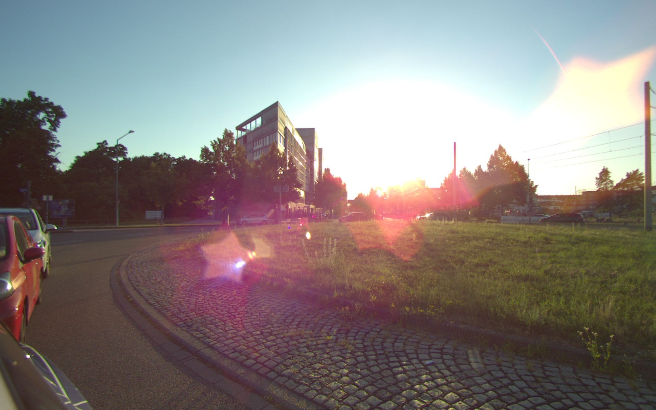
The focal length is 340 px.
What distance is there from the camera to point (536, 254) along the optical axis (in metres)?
8.44

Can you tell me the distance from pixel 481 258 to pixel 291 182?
49185 millimetres

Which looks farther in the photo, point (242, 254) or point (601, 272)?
point (242, 254)

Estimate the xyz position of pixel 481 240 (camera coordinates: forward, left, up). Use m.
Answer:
(11.82, -5.50, -1.24)

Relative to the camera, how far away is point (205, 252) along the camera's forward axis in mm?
10160

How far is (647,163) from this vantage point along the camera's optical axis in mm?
19480

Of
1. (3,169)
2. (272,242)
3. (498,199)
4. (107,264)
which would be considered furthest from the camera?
(498,199)

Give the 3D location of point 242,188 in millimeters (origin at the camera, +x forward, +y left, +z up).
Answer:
(47226, 11130, 2060)

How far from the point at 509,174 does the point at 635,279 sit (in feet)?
229

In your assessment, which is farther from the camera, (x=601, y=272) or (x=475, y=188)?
(x=475, y=188)

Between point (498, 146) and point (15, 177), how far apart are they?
7826 centimetres

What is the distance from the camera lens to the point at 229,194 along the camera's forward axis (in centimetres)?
4909

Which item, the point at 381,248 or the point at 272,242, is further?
the point at 272,242

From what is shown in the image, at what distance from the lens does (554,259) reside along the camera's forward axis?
7.46m

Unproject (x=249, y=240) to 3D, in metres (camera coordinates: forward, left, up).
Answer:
(14.04, 3.02, -1.46)

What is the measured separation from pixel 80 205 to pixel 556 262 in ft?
197

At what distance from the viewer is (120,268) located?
342 inches

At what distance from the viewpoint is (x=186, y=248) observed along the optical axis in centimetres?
1227

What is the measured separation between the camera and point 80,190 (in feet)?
164

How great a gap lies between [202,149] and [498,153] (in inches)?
2223

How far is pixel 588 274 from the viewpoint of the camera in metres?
5.91

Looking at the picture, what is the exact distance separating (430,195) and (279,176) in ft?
133

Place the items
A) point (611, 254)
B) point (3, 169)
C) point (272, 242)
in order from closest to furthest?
point (611, 254) < point (272, 242) < point (3, 169)
